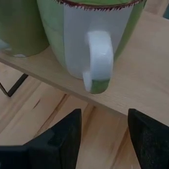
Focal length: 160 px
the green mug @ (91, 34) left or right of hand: left
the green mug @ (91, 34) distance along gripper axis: 2cm
